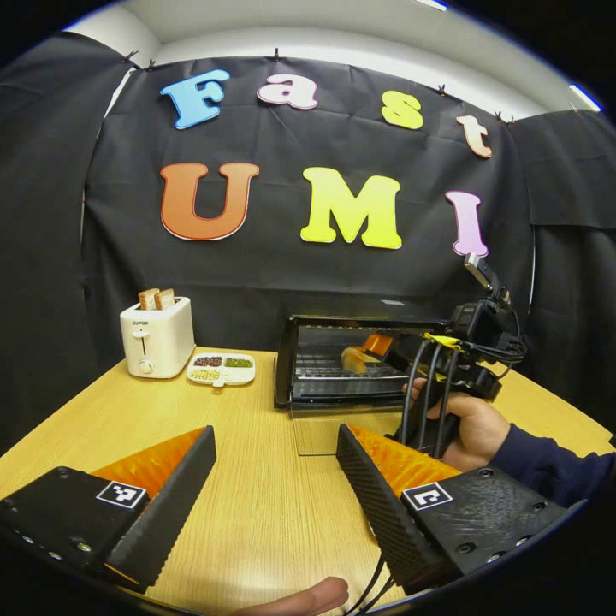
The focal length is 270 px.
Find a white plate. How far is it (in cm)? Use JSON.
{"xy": [220, 375], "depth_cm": 53.8}
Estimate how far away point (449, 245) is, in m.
0.789
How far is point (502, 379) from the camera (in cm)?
52.2
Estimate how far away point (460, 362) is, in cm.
24.4
